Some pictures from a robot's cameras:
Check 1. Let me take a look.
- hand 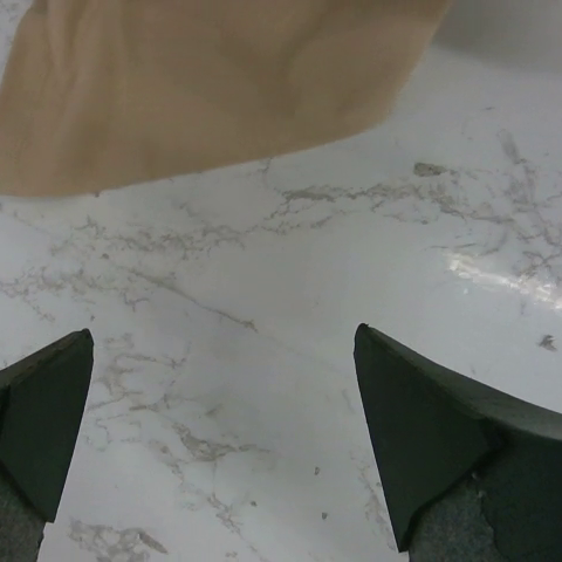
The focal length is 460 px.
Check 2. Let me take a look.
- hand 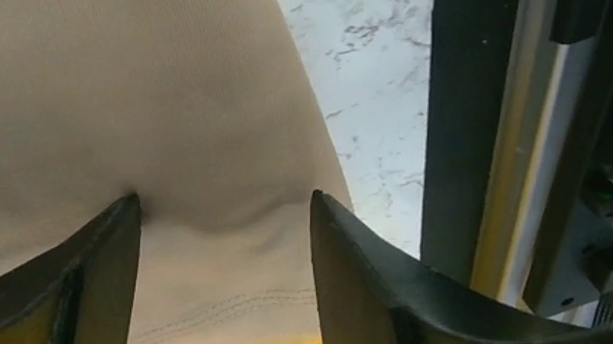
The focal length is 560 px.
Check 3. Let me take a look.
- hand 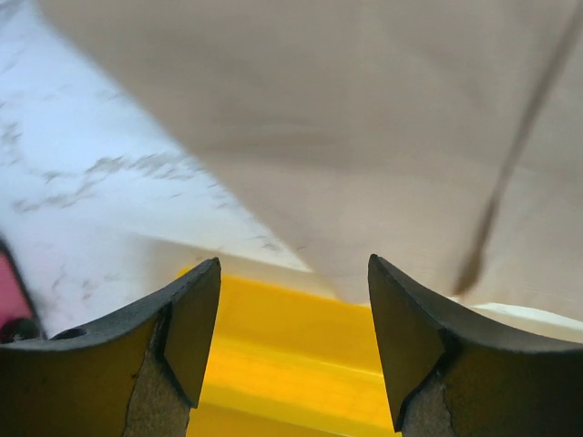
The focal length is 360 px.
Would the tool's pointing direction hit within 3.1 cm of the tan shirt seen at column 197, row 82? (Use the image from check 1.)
yes

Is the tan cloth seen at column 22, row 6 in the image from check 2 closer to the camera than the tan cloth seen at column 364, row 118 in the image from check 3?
yes

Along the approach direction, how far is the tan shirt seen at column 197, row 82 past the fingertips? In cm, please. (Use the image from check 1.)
17.3 cm

